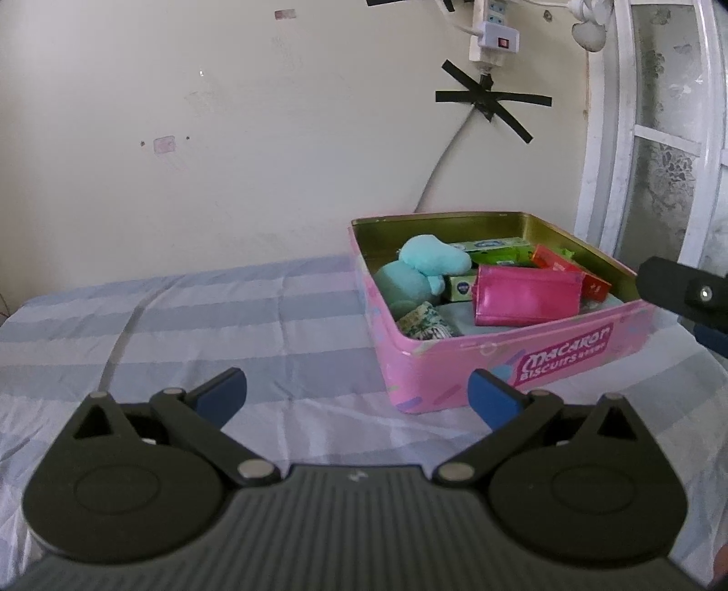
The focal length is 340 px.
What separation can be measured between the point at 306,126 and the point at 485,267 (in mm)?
334

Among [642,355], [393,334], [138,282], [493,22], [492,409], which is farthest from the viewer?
[138,282]

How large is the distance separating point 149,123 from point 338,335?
0.422m

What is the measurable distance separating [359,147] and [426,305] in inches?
11.61

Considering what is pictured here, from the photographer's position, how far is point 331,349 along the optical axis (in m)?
0.336

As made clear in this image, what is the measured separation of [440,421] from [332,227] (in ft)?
1.206

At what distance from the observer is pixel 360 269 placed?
35.2 cm

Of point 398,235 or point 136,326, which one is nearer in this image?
point 136,326

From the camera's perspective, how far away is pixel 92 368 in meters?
0.301

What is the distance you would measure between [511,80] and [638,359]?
0.473m

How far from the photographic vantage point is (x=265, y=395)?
0.281 metres

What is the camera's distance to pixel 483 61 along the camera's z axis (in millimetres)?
398

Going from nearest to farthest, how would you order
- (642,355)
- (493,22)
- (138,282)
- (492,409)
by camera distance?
(492,409), (642,355), (493,22), (138,282)

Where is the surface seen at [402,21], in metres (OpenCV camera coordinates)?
(0.068, -0.412, 0.382)

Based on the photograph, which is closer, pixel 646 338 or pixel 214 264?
pixel 646 338

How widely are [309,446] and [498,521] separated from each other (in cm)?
21.2

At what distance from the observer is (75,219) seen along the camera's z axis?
1.410 ft

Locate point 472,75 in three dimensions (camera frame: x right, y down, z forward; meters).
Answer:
(0.185, -0.355, 0.437)

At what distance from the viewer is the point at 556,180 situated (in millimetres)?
555

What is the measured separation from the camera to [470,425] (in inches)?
9.55

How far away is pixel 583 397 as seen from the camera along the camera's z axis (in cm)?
25.0

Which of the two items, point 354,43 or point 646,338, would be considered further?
point 354,43

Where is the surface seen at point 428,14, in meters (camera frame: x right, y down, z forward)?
(0.110, -0.434, 0.378)
